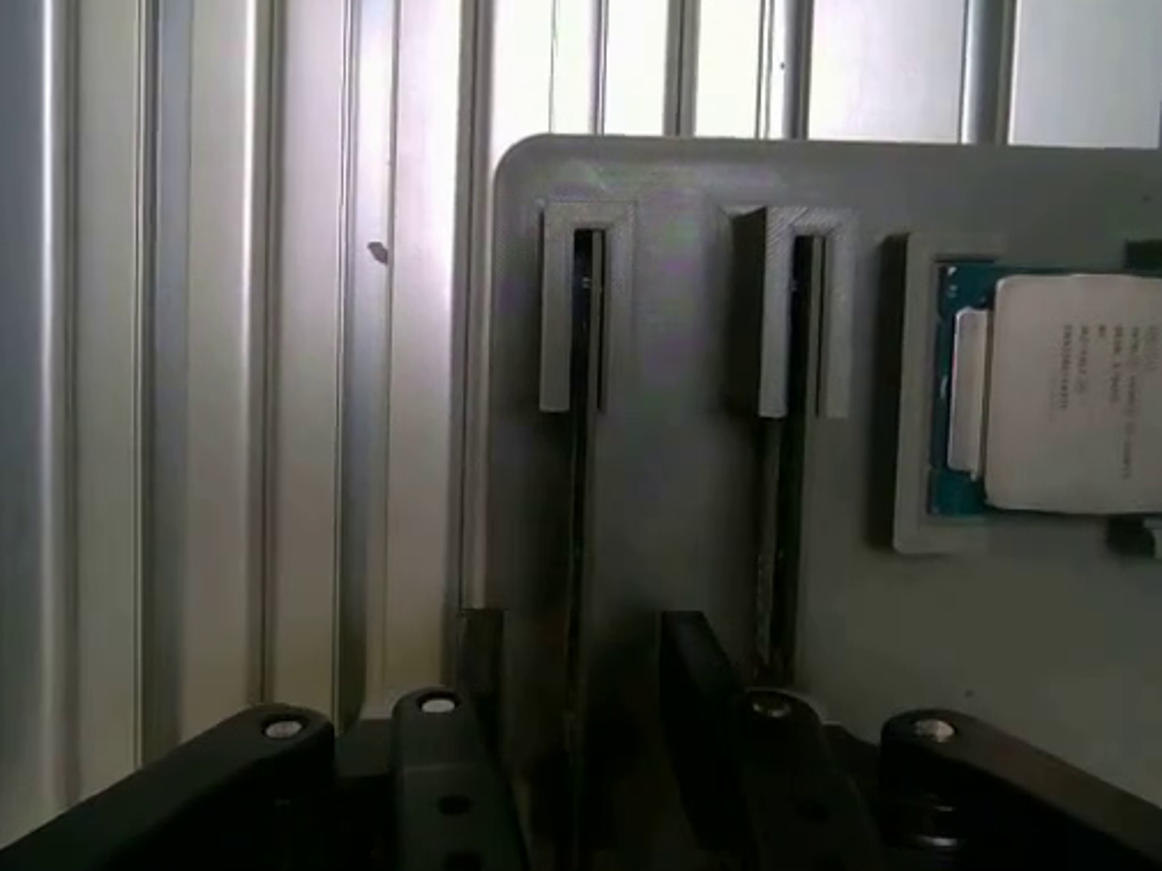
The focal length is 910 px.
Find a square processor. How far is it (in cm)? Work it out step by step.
Pixel: (1080, 397)
Opposite edges: (1077, 514), (1087, 272)
Apparent size = √((1087 - 1077)² + (514 - 272)²) = 242 px
Physical size ≈ 4.3 cm
Depth = focal length × physical size / apparent size = 910 × 4.3 / 242 = 16.2 cm
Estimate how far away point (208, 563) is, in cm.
18.4
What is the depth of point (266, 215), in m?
0.182
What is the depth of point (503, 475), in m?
0.175
